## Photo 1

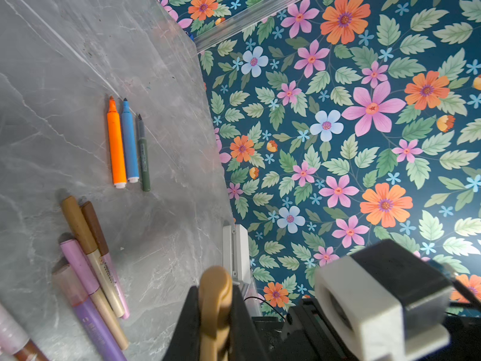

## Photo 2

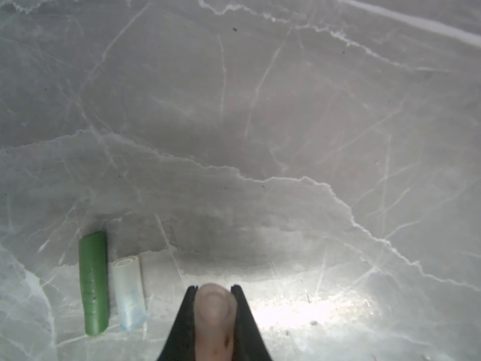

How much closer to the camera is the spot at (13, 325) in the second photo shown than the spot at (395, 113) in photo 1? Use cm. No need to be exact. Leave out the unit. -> 49
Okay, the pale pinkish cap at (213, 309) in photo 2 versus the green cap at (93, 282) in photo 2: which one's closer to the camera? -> pale pinkish cap
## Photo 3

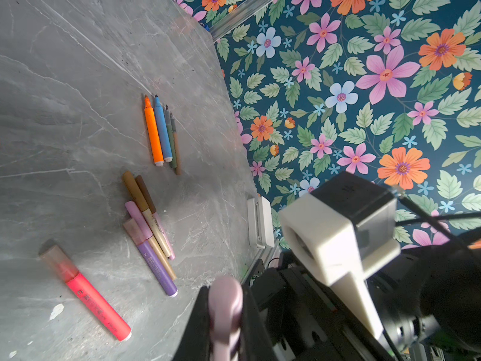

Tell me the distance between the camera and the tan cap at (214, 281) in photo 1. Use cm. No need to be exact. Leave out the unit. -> 8
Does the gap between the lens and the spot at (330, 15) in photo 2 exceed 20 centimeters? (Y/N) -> N
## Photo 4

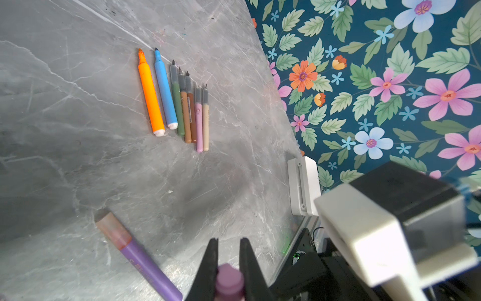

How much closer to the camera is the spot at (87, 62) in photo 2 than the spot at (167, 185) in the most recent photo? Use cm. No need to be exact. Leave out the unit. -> 12
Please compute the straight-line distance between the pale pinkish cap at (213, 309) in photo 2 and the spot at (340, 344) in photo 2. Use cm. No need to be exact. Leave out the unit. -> 9
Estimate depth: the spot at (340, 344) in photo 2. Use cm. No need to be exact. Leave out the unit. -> 12
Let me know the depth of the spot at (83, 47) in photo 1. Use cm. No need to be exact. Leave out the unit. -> 25
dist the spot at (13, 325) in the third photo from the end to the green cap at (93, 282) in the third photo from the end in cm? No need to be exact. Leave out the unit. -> 8
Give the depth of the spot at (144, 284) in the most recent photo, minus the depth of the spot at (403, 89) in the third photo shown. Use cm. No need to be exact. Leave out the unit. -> -41
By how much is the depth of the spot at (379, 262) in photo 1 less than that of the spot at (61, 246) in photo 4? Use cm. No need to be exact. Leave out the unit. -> 5
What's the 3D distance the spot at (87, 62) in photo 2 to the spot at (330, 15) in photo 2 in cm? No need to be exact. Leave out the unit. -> 14
